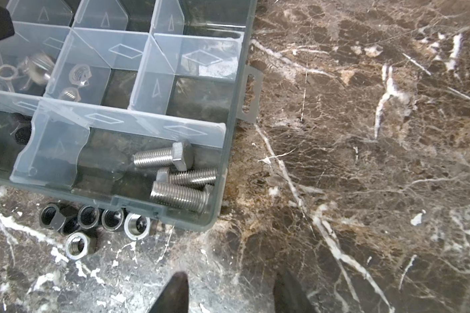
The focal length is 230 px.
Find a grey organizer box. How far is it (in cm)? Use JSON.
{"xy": [93, 48], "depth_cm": 21.2}
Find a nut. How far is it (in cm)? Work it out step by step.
Location: (79, 243)
Edges: (65, 245), (96, 245)
Apparent size = 96 - 65 = 31 px
True size ≈ 2.5 cm
Distance = focal length * true size / apparent size = 230 * 2.5 / 31 = 18.5 cm
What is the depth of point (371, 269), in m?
0.173
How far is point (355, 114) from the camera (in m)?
0.204
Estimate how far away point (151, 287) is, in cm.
18.7
